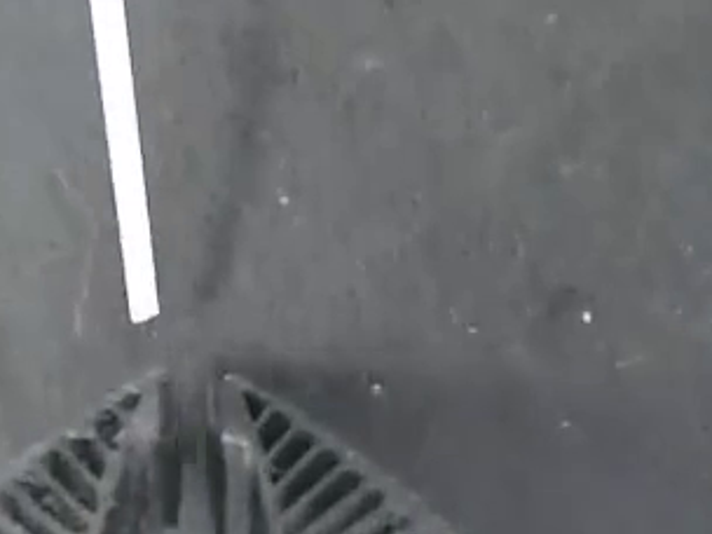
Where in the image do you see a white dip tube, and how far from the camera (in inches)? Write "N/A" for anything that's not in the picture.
column 111, row 22, 4.9 in
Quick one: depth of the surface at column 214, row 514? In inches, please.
~4.8 in.
